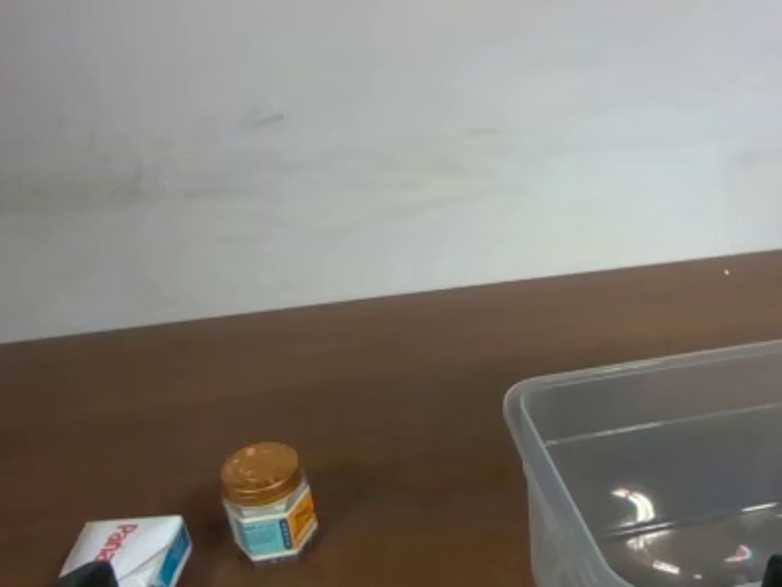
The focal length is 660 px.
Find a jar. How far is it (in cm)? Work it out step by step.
Pixel: (268, 499)
Edge pixels: (252, 445), (283, 559)
Size in pixels = sqrt((283 - 252)^2 + (559 - 445)^2) = 118 px
Real size: about 6.0 cm
Depth = focal length * real size / size in pixels = 660 * 6.0 / 118 = 33.6 cm
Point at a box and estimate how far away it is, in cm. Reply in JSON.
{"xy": [718, 459], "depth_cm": 32.2}
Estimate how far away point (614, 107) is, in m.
0.59
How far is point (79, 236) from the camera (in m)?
0.56
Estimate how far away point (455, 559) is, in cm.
32.9
